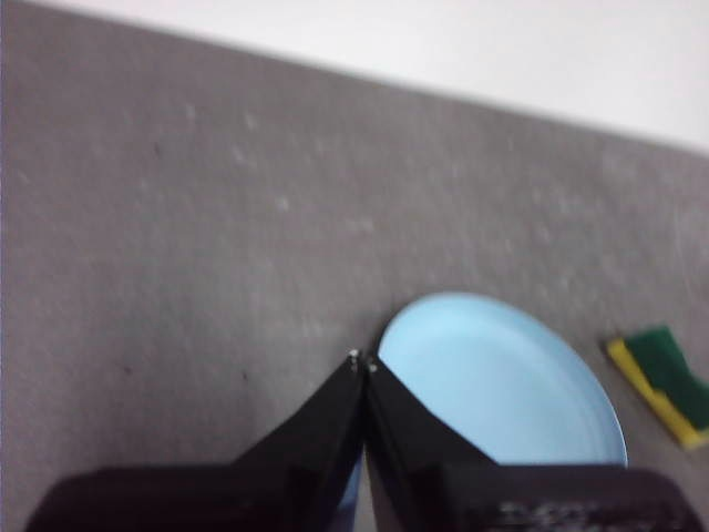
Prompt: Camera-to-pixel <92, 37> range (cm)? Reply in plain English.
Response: Seen from the camera, pixel <92, 37> lies at a depth of 59.3cm.

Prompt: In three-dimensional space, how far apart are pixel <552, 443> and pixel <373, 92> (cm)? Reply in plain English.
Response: The estimated distance from pixel <373, 92> to pixel <552, 443> is 55.1cm.

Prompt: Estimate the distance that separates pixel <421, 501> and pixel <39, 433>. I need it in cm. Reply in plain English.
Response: Going straight from pixel <421, 501> to pixel <39, 433> covers 29.4cm.

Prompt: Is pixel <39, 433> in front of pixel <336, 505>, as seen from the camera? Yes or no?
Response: no

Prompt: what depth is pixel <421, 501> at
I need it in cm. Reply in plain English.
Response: Looking through the camera, pixel <421, 501> is about 6.4cm away.

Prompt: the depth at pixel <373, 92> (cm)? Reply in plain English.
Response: Looking through the camera, pixel <373, 92> is about 75.0cm away.

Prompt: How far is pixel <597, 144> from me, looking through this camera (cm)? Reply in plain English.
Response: The camera depth at pixel <597, 144> is 89.9cm.

